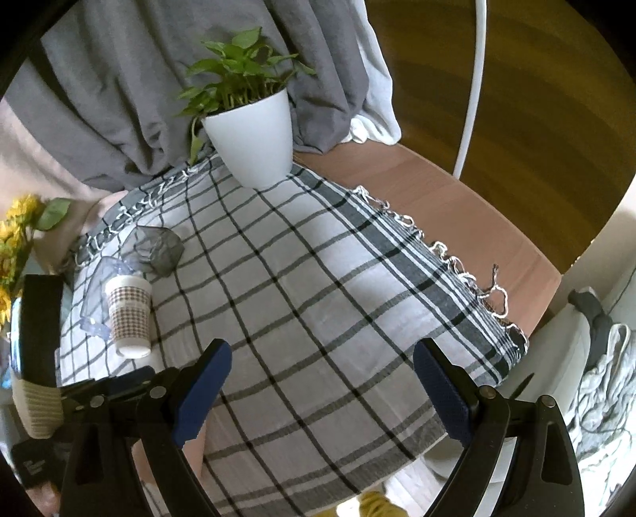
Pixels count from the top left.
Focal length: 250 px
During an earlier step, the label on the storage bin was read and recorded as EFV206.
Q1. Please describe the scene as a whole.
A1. A wooden table is partly covered by a checked cloth with fringed edges, and a potted plant, a patterned cup and a piece of sheer dark fabric rest on it. Yellow flowers are visible at the left, while grey fabric hangs behind the table. Two dark gripper jaws extend into the lower part of the view.

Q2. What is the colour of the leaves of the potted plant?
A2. The leaves are green.

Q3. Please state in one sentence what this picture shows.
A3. The picture shows a table covered with a checked, fringed cloth, on which a potted plant and a patterned cup stand, with dark gripper jaws in the foreground.

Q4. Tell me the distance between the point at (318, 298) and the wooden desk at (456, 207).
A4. 250 mm.

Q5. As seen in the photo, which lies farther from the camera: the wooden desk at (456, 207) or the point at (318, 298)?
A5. The wooden desk.

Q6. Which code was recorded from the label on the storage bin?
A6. The recorded code was EFV206.

